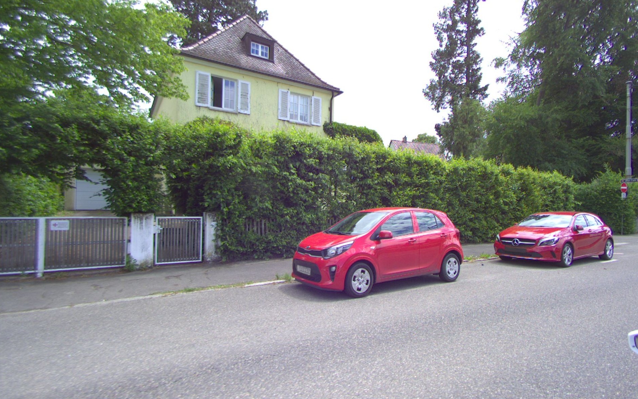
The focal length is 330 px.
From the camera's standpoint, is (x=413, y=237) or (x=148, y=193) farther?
(x=148, y=193)

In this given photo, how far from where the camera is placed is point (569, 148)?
28911 millimetres

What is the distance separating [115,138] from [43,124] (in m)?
1.18

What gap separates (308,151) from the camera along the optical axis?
379 inches

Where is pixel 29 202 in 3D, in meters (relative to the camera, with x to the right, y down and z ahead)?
(-10.03, 0.09, 11.62)

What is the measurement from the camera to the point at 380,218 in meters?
6.02

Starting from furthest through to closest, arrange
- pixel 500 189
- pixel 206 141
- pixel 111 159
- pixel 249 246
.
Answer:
pixel 500 189 → pixel 249 246 → pixel 206 141 → pixel 111 159

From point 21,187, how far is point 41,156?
215 inches

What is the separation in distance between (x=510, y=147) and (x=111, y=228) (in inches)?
1184

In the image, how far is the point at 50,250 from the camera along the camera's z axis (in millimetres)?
6855

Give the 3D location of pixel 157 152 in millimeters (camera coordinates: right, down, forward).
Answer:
(-3621, -1004, 7494)

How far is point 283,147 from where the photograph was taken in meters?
9.05

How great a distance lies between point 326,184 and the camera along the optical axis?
1076 cm

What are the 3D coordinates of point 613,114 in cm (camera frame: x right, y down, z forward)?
(2675, -742, 2998)

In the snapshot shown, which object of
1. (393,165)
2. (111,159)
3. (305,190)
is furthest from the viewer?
(393,165)

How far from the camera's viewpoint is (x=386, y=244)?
5.91 meters

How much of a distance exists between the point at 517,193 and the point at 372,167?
7636 mm

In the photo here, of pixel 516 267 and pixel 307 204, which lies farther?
pixel 307 204

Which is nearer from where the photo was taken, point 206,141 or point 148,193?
point 148,193

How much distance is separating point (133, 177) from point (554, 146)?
106 ft

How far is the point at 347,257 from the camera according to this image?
5472 millimetres

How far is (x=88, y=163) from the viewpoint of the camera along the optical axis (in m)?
7.15

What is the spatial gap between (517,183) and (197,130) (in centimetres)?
1355
